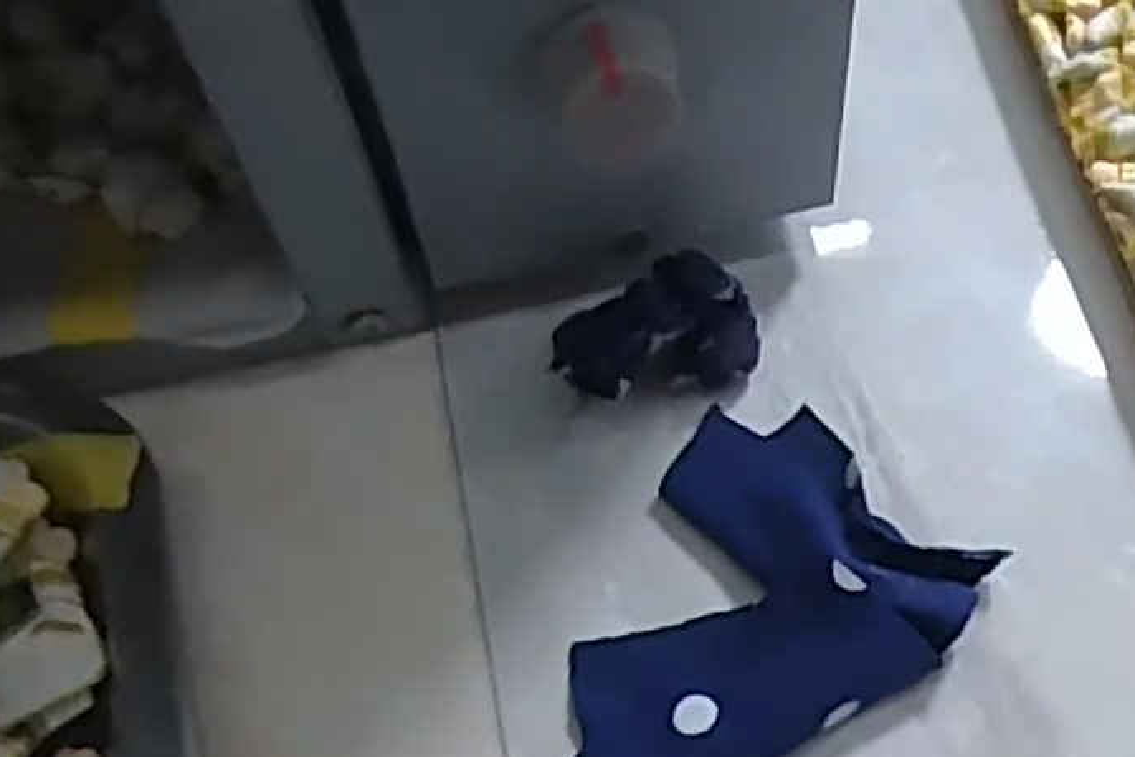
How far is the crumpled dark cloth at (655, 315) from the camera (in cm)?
26.1
